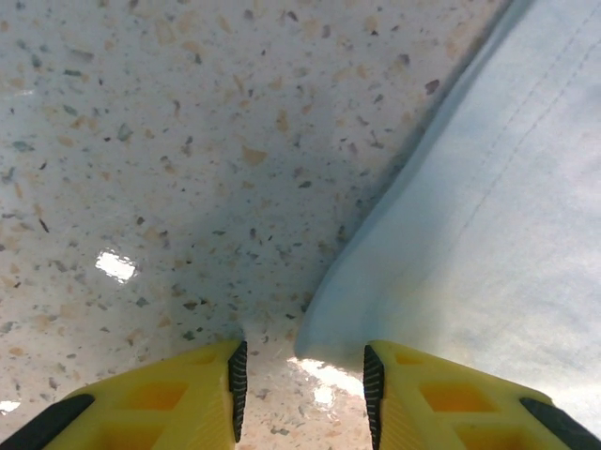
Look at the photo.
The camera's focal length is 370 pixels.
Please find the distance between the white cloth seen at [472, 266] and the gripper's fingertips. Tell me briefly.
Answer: 49 millimeters away.
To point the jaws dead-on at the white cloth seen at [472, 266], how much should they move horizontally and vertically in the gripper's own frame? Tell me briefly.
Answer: The gripper should go 43 millimeters right and 21 millimeters up.
